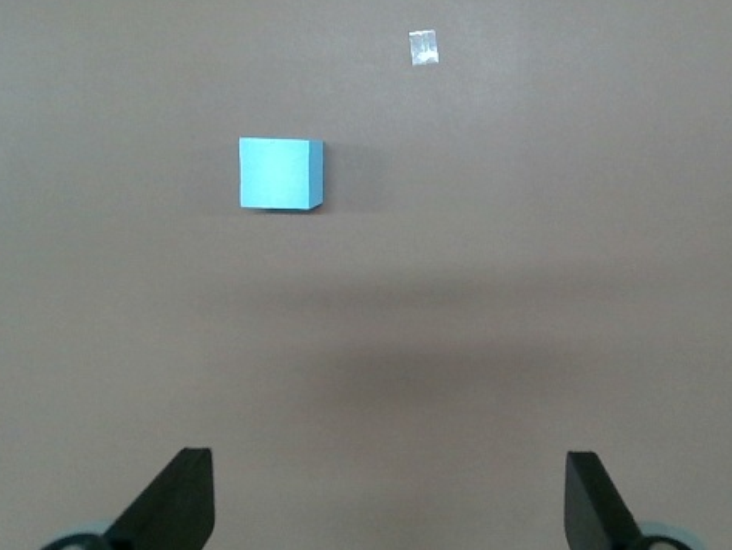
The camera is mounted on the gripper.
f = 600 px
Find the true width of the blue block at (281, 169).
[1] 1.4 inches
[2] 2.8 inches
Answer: [2]
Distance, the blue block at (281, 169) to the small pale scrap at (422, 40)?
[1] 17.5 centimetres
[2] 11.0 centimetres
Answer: [1]
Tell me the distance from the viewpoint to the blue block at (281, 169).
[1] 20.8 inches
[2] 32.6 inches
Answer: [1]
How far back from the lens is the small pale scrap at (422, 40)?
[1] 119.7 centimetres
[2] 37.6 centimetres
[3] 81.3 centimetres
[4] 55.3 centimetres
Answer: [4]
